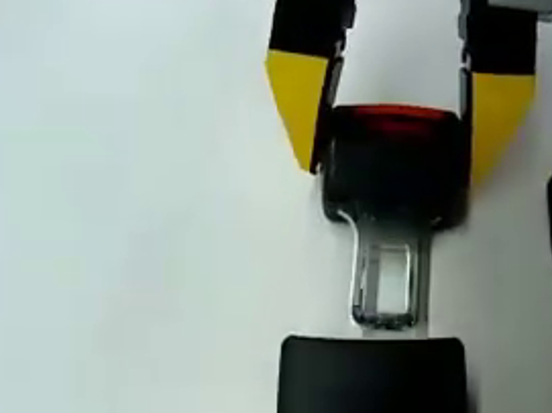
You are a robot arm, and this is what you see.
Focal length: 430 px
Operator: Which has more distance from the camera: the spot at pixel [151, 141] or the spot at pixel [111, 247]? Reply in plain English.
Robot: The farther one is the spot at pixel [151, 141].
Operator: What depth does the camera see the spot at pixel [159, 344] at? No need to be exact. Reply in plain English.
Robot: Looks like 149 mm.
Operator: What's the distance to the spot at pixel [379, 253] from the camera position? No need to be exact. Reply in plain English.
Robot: The camera is 146 mm from the spot at pixel [379, 253].
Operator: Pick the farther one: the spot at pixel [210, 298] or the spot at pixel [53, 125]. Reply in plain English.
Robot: The spot at pixel [53, 125] is farther.
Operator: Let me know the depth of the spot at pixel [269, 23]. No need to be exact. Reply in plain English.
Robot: Estimated at 243 mm.
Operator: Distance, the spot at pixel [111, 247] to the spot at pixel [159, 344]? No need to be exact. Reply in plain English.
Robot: Approximately 52 mm.
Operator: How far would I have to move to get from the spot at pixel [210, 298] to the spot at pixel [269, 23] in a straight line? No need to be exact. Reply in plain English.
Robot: Roughly 168 mm.
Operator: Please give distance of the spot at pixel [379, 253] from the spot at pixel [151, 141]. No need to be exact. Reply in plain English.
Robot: Best guess: 125 mm.
